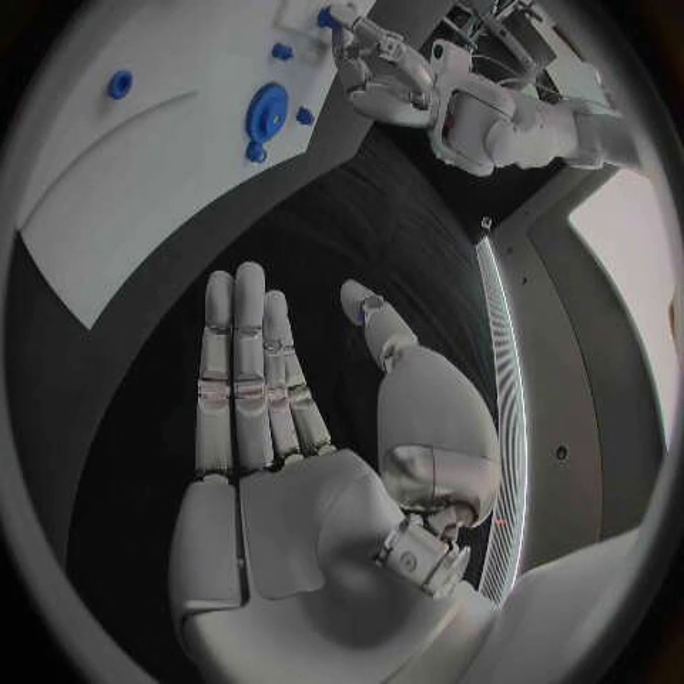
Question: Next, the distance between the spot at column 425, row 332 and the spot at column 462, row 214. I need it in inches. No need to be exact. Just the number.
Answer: 96

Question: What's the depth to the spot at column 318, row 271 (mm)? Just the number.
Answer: 754

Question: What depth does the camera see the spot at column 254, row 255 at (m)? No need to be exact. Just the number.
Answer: 0.62

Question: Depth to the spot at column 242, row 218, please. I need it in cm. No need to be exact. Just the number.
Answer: 28

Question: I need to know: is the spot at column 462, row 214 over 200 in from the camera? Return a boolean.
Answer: false

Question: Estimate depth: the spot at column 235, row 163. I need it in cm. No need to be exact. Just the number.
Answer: 17

